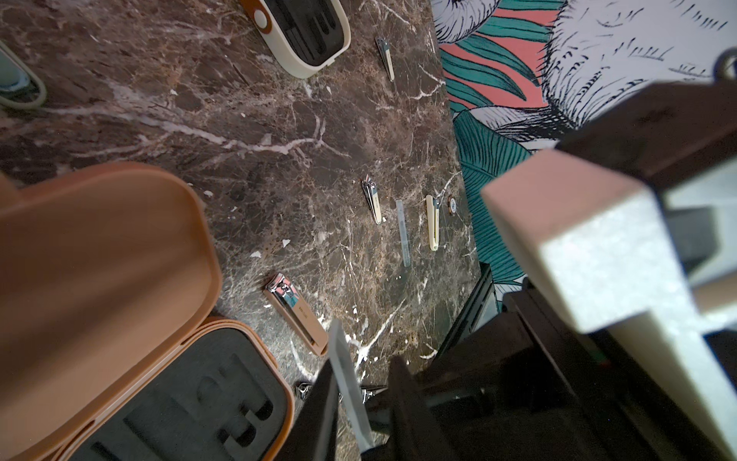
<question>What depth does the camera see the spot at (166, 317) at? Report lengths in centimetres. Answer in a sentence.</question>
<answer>Seen from the camera, the spot at (166, 317) lies at a depth of 14.0 centimetres.</answer>
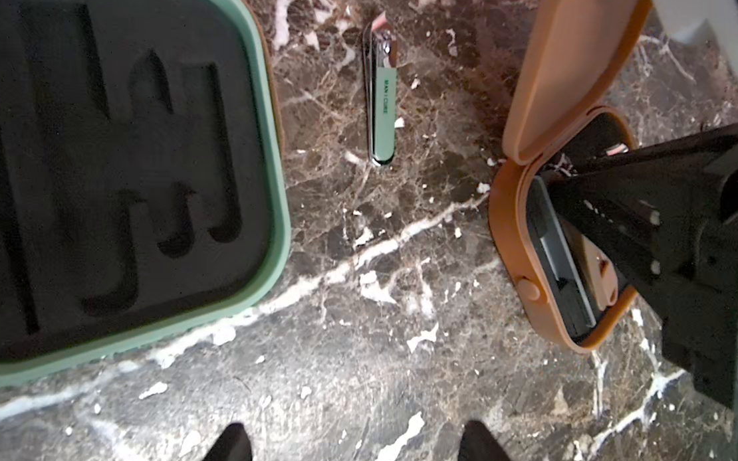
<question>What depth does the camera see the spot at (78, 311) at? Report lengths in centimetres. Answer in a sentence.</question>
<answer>Seen from the camera, the spot at (78, 311) lies at a depth of 13.1 centimetres.</answer>
